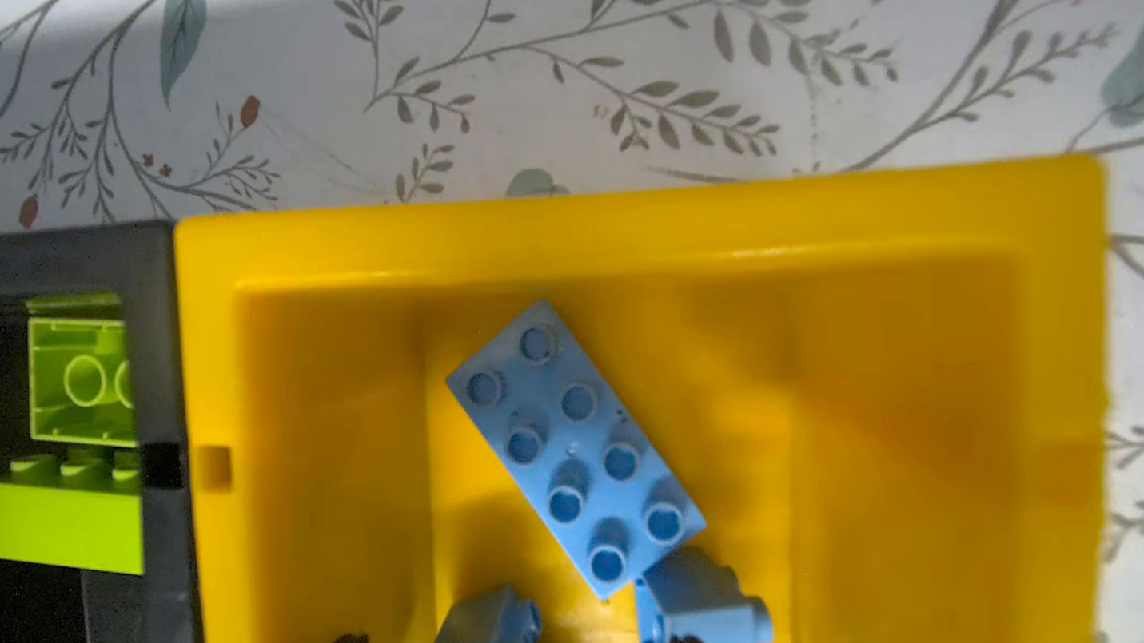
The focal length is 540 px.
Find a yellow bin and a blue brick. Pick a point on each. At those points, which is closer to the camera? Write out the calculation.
Yellow bin: pixel (922, 363), depth ≈ 8.0 cm
Blue brick: pixel (591, 476), depth ≈ 12.7 cm
Depths: 8.0 < 12.7
Answer: yellow bin
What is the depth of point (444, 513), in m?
0.15
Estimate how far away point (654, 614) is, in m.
0.12
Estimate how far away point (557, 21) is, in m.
0.14
